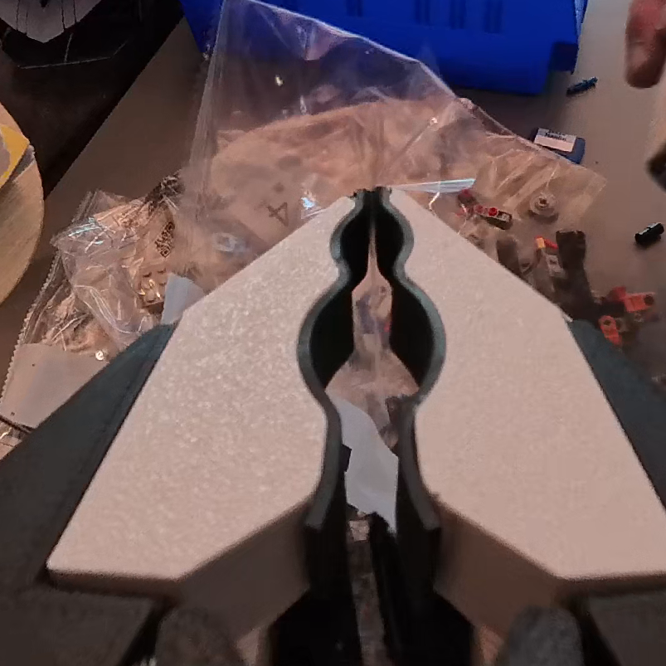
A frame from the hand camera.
(1) For this image, determine the depth of point (x=399, y=6). I need it in cm. Just the number.
Solution: 41.3
(2) Point (x=154, y=398) is how far from the camera? I need it in cm. Just the number.
Solution: 8.6
(3) Next, the distance between point (x=258, y=217) and point (x=399, y=6). I need it in cm. Just the number.
Solution: 17.0
(4) distance from camera to point (x=258, y=217)? I need it in cm. Just the number.
Solution: 39.2
